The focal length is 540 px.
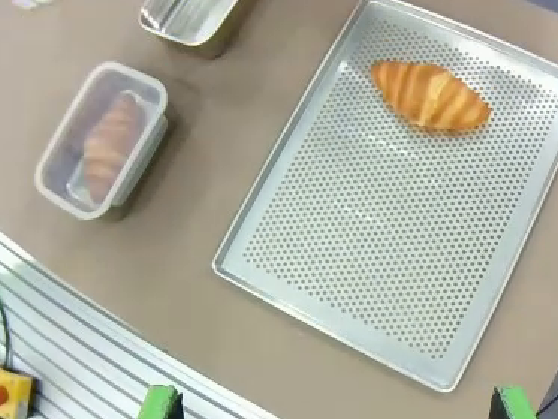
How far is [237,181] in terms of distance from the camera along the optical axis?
0.658m

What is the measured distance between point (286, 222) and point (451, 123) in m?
0.219

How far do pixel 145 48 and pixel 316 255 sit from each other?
388 mm

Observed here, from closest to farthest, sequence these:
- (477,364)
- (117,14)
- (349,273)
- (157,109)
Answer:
(477,364)
(349,273)
(157,109)
(117,14)

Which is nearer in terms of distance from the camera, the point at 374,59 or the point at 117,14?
the point at 374,59

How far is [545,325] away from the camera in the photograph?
20.90 inches

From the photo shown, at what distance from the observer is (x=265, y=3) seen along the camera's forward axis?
0.710 m

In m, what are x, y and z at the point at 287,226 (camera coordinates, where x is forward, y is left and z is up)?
(0.626, -0.010, -0.020)

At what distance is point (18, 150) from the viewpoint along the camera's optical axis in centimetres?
75.9

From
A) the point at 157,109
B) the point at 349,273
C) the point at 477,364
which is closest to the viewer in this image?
the point at 477,364

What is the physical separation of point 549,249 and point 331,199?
255 mm

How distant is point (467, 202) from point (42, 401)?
0.725 metres

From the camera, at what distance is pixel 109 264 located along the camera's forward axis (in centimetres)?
67.5

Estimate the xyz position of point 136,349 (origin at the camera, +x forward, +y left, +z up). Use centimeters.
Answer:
(78.5, 21.7, -20.7)

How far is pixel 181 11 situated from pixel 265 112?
0.215m

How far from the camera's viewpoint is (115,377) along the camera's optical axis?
0.786 metres

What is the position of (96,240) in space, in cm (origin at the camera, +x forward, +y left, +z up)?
(68.8, 24.0, -3.8)

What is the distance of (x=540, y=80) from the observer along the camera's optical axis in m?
0.594

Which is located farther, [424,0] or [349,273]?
[424,0]

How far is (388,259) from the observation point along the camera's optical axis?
58.9 cm

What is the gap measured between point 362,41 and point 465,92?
15.7 cm

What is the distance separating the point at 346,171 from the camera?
62.5cm

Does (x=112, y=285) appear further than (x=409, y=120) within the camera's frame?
Yes
